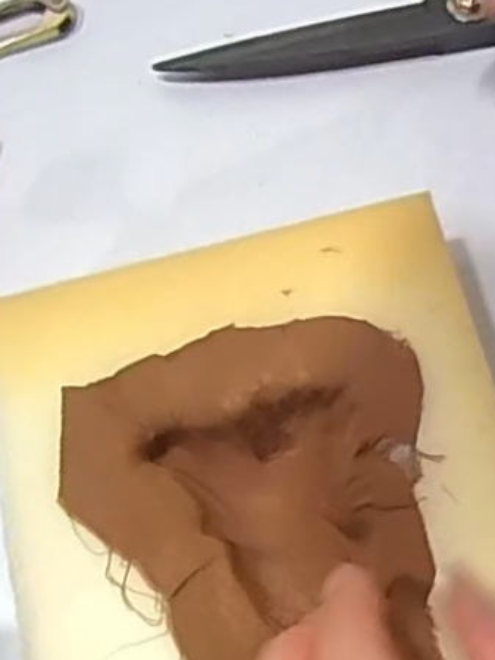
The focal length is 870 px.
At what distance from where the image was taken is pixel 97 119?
13.41 inches

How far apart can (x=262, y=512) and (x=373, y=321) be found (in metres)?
0.069

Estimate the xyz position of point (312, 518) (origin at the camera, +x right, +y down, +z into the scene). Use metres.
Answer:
(0.020, 0.058, 0.265)

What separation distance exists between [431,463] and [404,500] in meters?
0.014

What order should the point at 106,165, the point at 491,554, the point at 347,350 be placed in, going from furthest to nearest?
the point at 106,165 → the point at 347,350 → the point at 491,554

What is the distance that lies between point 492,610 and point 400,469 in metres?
0.061

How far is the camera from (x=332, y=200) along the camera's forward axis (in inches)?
12.96

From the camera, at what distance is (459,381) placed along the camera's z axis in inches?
10.07

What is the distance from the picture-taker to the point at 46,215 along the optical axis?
13.01 inches

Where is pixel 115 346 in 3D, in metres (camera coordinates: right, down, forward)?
(-0.039, 0.005, 0.265)

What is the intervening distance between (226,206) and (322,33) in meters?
0.076

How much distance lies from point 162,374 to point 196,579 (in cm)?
6.2

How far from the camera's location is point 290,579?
25.5cm

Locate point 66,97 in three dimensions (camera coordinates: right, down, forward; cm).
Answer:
(-6.7, -8.6, 34.5)

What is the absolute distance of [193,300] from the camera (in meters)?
0.269

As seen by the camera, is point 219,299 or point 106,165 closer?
point 219,299

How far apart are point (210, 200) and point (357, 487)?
0.433 feet

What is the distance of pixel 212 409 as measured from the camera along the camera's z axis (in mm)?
260

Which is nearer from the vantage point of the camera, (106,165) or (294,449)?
(294,449)

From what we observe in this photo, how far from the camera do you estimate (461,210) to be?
0.320 meters

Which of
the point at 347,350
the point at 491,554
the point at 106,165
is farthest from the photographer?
the point at 106,165

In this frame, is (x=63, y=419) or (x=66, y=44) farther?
(x=66, y=44)

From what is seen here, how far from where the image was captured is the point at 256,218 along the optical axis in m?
0.328
